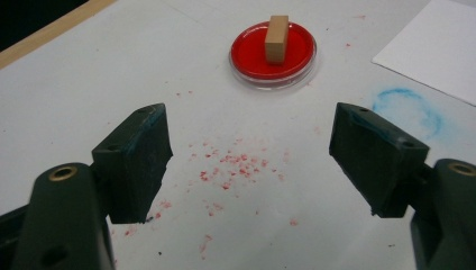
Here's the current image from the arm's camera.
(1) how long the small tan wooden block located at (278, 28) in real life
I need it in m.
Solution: 0.039
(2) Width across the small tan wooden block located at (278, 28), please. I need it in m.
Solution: 0.017
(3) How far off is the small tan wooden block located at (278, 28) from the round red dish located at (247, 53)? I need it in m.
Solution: 0.039
